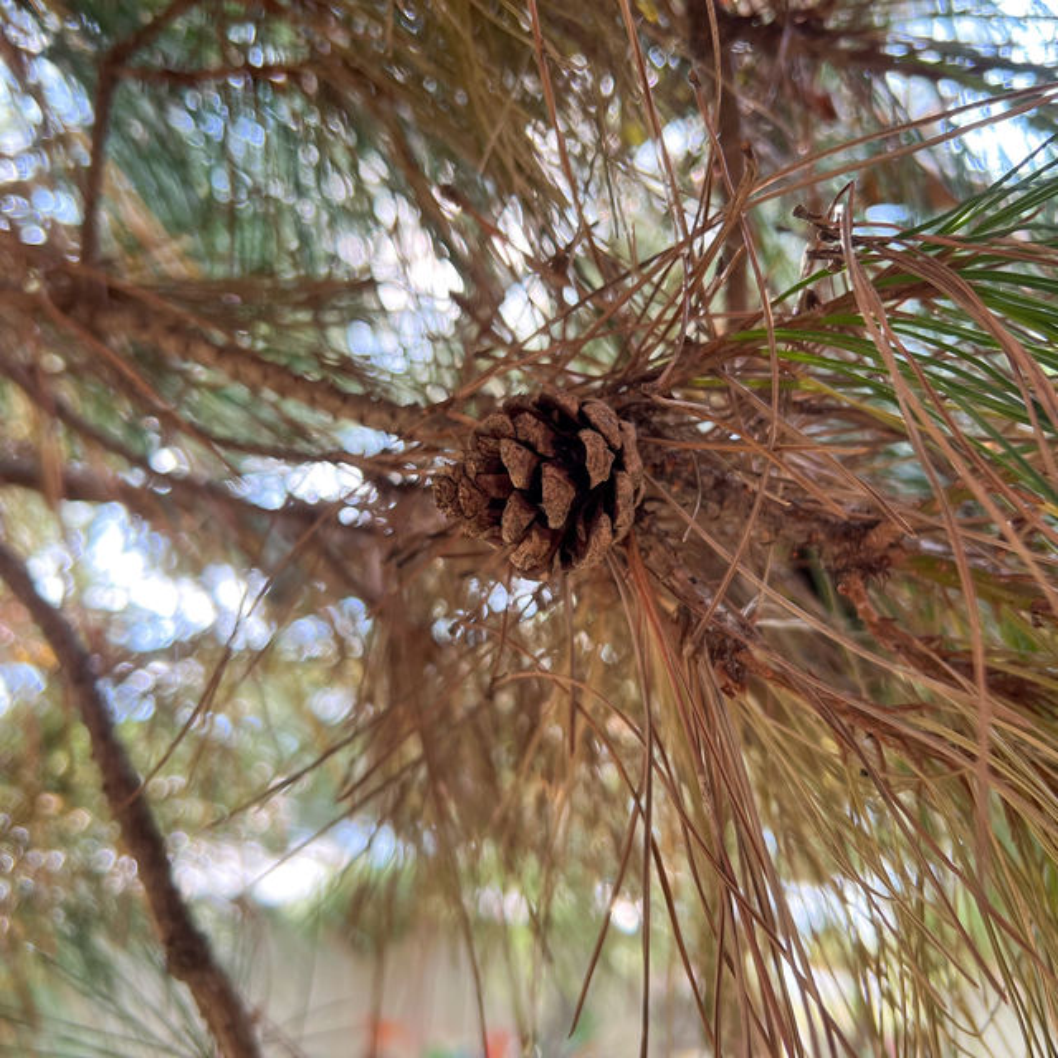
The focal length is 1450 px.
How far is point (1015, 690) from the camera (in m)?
0.379
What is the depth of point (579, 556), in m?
0.350
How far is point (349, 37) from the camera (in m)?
0.443
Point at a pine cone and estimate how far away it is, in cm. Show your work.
Location: (548, 481)
Edges: (437, 503), (642, 463)
Size in the image = √((642 − 437)² + (503 − 463)²) = 209 px
Real size ≈ 5.0 cm
Distance = focal length × real size ÷ size in the image = 1450 × 5.0 ÷ 209 = 34.7 cm
